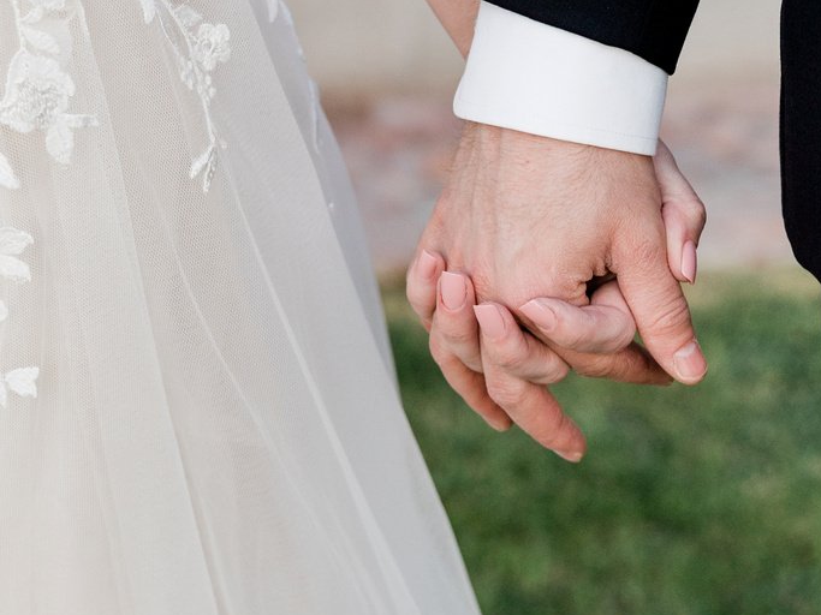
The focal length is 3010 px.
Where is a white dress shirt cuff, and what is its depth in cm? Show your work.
Position in the image: (559, 84)
Opposite edges: (468, 59), (661, 114)
Size in the image = √((661 − 468)² + (114 − 59)²) = 201 px
Real size ≈ 8.0 cm
Distance = focal length × real size ÷ size in the image = 3010 × 8.0 ÷ 201 = 119.8 cm
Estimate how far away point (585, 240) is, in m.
1.218
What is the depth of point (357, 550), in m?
1.333
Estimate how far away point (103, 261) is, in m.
1.218
